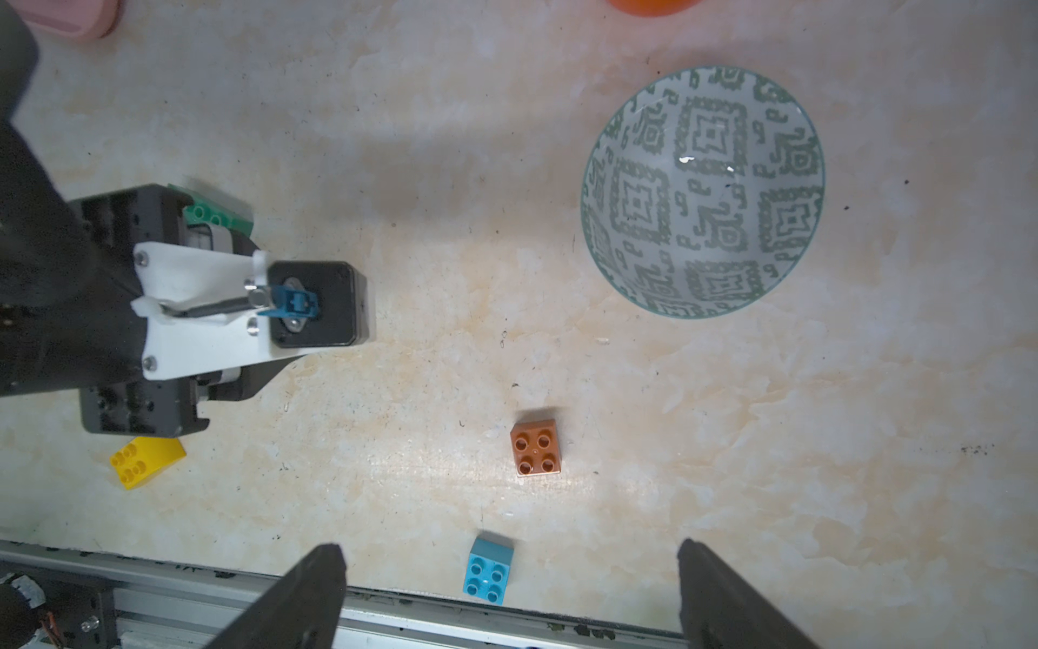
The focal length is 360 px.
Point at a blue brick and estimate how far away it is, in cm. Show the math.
Location: (488, 557)
Opposite edges: (467, 566), (508, 575)
Apparent size = √((508 - 467)² + (575 - 566)²) = 42 px
Actual size ≈ 3.1 cm
Distance = focal length · actual size / apparent size = 360 · 3.1 / 42 = 26.6 cm
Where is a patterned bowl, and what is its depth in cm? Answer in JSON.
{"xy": [704, 174], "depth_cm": 21.2}
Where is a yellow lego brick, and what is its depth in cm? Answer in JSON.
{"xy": [146, 456], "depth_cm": 31.8}
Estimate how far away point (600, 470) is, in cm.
26.5
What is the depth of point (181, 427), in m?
0.150
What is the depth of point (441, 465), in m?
0.289
